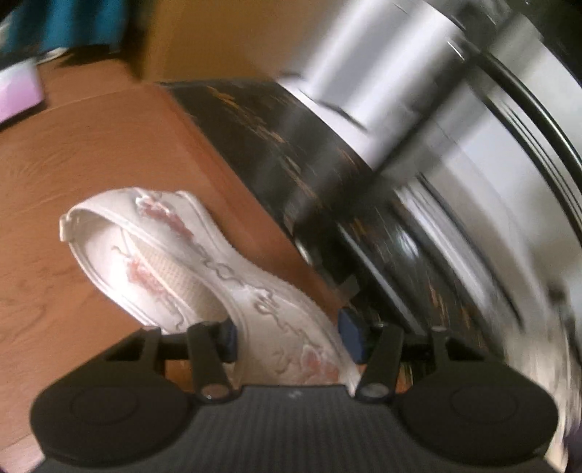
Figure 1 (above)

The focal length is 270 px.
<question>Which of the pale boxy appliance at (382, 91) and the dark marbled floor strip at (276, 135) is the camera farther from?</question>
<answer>The pale boxy appliance</answer>
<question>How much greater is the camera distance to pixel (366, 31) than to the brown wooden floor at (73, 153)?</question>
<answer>About 7.5 in</answer>
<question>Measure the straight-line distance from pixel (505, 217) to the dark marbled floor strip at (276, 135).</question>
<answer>About 47.7 in</answer>
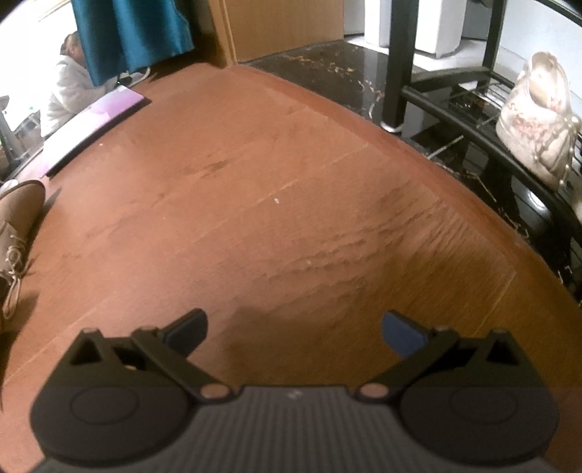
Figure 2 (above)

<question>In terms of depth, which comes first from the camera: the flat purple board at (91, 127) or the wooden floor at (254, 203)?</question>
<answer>The wooden floor</answer>
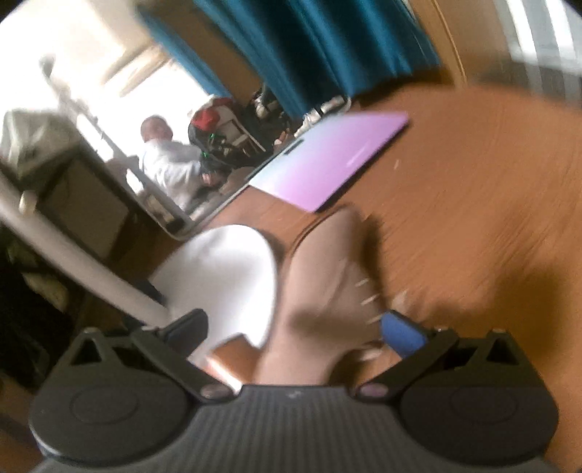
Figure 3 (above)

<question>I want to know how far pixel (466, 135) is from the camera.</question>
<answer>About 13.0 in</answer>
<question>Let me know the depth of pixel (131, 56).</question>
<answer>About 90.3 in</answer>
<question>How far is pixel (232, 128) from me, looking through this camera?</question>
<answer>About 87.0 in</answer>
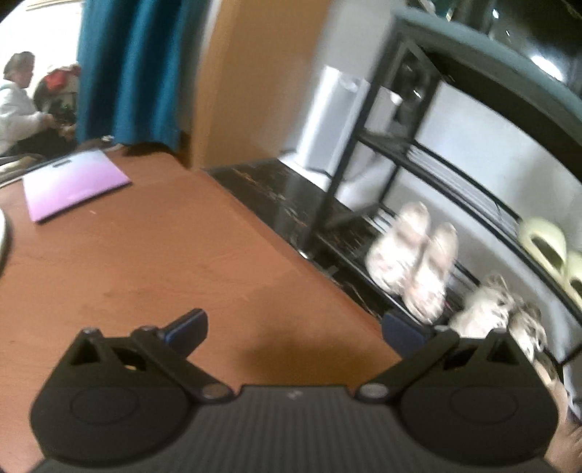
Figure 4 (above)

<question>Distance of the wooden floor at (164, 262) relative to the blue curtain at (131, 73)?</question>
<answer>About 19.9 in</answer>
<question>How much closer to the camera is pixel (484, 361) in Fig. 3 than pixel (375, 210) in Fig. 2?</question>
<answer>6.3 in</answer>
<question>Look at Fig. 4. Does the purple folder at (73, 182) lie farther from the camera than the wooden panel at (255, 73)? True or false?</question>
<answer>False</answer>
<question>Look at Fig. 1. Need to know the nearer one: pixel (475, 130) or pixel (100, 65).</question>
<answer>Pixel (100, 65)</answer>
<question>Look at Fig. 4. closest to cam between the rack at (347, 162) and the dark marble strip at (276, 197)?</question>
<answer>The rack</answer>
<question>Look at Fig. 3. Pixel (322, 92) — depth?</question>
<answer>About 21.5 in</answer>
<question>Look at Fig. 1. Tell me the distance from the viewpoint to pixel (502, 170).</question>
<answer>About 43.9 in</answer>
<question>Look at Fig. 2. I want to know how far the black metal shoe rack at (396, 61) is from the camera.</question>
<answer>About 8.5 in</answer>
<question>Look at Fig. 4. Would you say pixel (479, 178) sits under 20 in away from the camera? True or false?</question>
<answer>False</answer>
